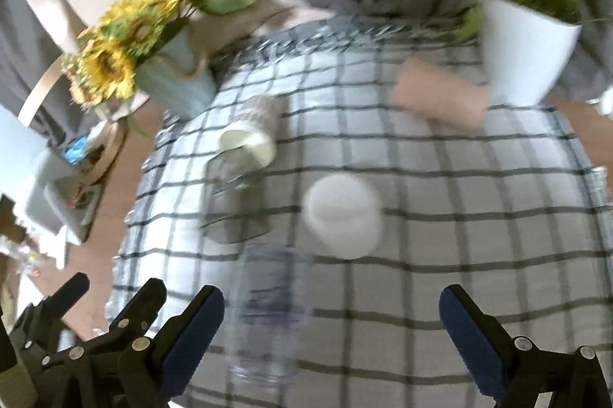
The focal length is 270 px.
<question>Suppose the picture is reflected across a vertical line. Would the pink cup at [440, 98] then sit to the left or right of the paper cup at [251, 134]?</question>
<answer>Left</answer>
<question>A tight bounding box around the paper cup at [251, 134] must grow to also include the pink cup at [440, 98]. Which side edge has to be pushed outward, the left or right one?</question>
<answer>Right</answer>
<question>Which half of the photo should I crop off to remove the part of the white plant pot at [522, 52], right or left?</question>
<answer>Right</answer>
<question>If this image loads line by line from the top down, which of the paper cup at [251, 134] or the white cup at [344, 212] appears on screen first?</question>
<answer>The paper cup</answer>
